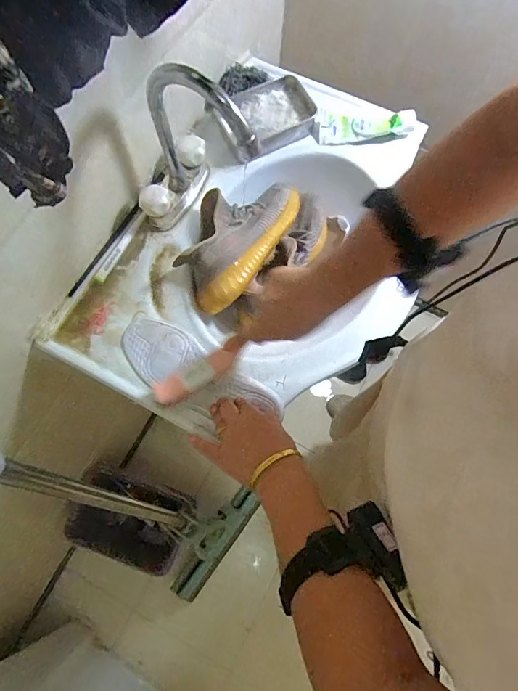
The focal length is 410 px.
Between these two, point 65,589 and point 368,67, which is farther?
point 65,589

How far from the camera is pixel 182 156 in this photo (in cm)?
59.5

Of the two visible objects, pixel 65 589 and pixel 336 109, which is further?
pixel 65 589

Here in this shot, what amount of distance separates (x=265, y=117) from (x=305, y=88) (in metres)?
0.08

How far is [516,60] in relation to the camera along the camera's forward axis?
2.192 ft

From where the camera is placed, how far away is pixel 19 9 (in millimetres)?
250

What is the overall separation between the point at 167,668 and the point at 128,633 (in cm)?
13.4

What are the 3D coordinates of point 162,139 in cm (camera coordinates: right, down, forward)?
(-12.4, -26.6, 52.4)

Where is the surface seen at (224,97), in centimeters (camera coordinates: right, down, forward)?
(-3.4, -24.8, 40.5)

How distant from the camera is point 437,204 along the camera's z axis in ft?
1.14

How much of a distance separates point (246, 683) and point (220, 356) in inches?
41.21

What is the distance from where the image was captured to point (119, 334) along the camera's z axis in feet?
1.82

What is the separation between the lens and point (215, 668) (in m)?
1.07

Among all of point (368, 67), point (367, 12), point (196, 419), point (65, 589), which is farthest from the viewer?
point (65, 589)

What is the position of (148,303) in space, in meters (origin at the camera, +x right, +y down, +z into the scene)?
(-0.158, -0.059, 0.577)

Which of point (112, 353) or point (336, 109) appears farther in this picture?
point (336, 109)

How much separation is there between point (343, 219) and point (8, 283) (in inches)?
19.50

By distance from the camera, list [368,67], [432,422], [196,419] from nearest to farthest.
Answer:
[432,422], [196,419], [368,67]

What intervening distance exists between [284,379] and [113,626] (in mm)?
968

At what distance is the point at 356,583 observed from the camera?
0.994 feet

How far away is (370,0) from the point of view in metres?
0.67

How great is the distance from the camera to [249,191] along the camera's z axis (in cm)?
65.9

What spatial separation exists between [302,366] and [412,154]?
16.07 inches
